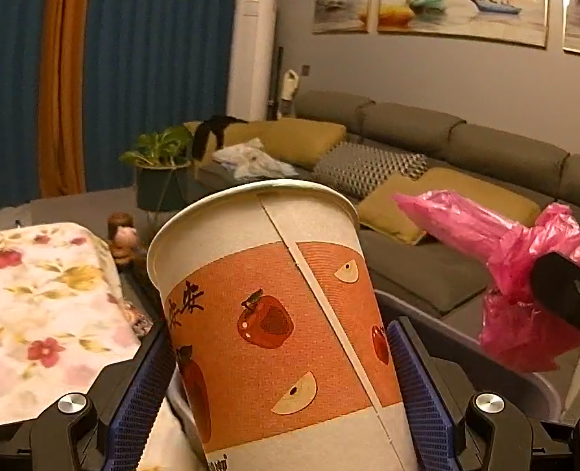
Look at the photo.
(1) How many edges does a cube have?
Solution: A cube has 12 edges.
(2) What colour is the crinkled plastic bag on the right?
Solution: The plastic bag is pink.
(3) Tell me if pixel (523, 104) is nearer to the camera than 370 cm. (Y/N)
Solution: Y
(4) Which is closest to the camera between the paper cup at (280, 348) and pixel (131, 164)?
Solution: the paper cup at (280, 348)
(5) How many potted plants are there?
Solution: Just one.
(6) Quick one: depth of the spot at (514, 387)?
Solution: 27.7 cm
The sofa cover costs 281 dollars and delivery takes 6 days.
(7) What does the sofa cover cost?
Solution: The sofa cover costs 281 dollars.
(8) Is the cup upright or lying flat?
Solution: The cup is roughly upright, tilted a little.
